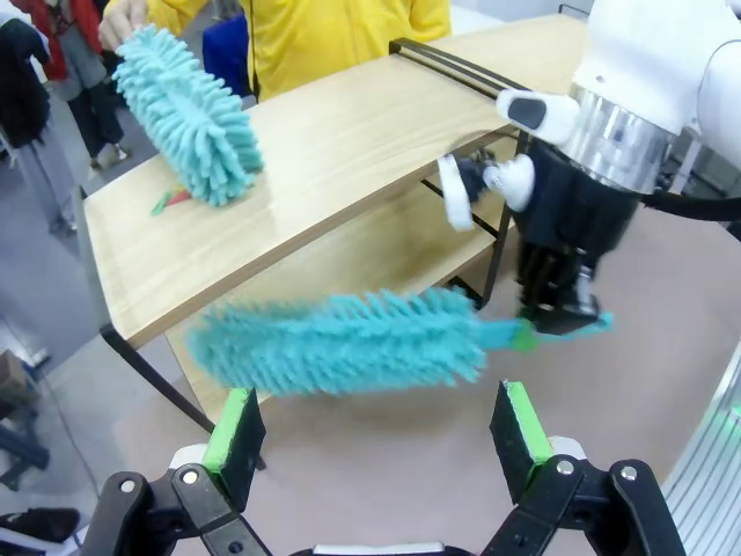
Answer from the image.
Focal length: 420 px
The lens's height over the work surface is 21.0 cm.
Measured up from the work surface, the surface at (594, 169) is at 5.1 cm.
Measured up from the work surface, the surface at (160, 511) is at 11.7 cm.
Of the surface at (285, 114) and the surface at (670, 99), the surface at (285, 114) is lower.
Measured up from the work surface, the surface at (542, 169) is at 3.4 cm.
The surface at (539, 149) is 4.1 cm above the work surface.
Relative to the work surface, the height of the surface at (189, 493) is 11.8 cm.
